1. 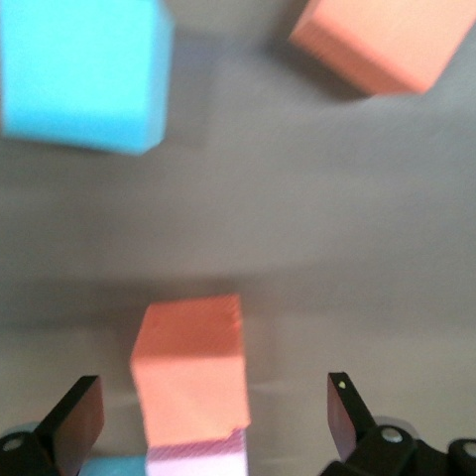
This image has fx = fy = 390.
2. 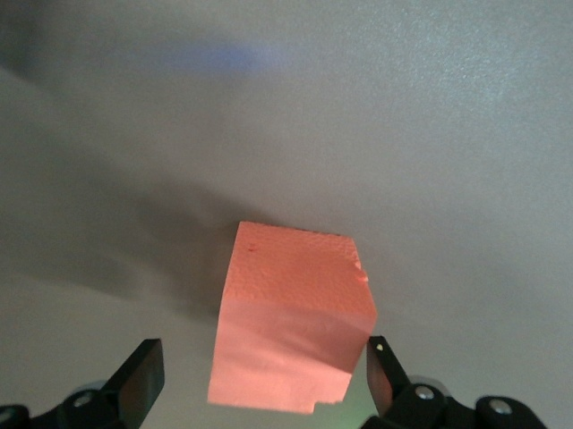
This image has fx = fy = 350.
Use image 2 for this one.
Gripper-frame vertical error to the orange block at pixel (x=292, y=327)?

up 2.1 centimeters

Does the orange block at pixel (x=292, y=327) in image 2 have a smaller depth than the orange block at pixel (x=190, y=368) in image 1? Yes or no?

yes

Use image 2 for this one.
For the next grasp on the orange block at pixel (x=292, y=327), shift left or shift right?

right

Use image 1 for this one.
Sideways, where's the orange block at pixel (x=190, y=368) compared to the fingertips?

left 1.5 centimeters

